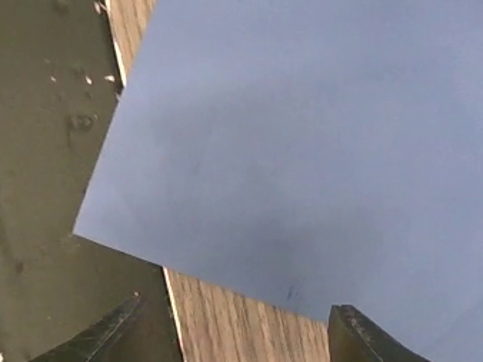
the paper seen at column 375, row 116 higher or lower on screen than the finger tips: higher
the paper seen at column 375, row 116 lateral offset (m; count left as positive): -0.047
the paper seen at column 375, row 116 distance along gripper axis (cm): 8.0
